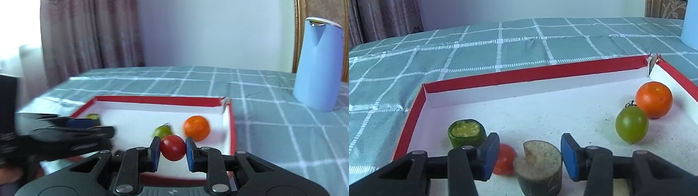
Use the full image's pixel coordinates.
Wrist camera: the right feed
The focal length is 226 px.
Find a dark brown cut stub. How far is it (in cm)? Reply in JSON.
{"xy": [539, 171], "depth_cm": 14.0}
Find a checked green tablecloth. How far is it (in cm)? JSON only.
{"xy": [507, 42], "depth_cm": 45.1}
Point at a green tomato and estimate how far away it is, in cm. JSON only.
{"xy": [631, 125], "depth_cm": 19.0}
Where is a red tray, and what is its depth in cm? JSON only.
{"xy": [537, 72], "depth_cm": 27.4}
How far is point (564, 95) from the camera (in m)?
0.28
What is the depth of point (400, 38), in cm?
55.1
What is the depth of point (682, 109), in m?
0.24
